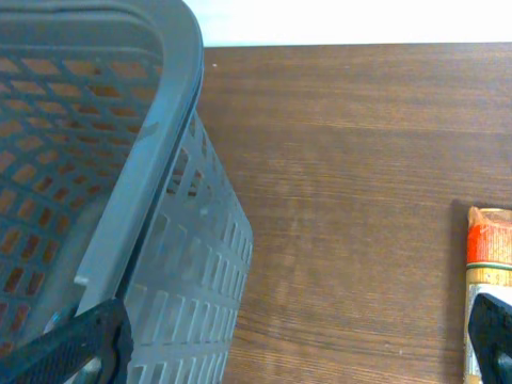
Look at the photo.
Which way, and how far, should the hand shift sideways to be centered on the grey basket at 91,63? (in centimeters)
14.6 cm to the left.
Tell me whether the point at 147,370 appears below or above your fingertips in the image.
Below.
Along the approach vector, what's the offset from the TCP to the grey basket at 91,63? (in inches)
7.2 in.
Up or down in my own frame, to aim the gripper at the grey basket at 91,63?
Up.
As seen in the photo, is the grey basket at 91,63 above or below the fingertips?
Above.
